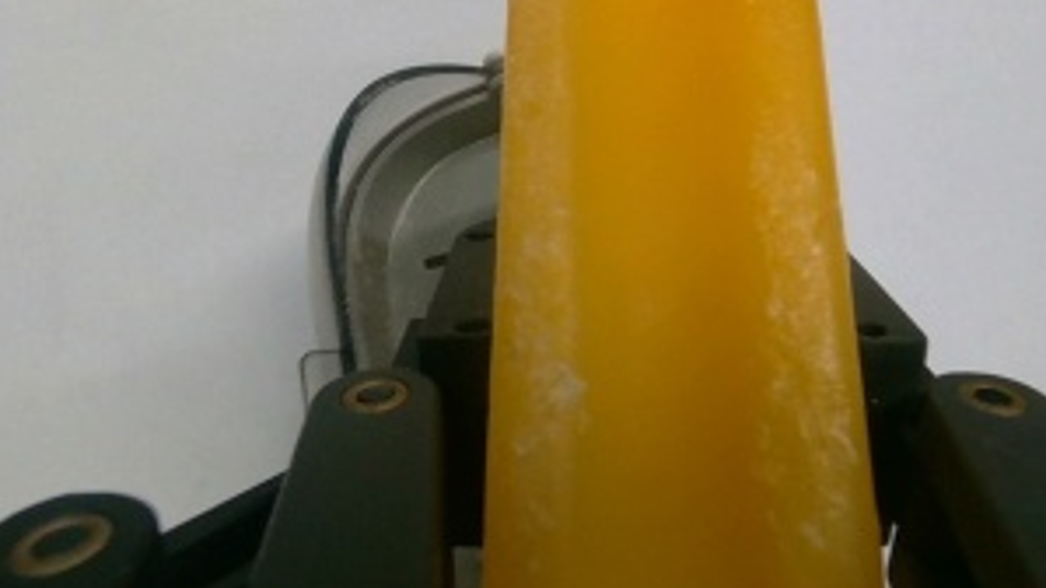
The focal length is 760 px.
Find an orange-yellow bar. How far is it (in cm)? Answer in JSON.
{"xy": [680, 551], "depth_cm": 6.8}
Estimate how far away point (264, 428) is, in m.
0.157
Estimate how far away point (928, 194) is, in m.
0.211
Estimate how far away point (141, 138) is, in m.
0.167
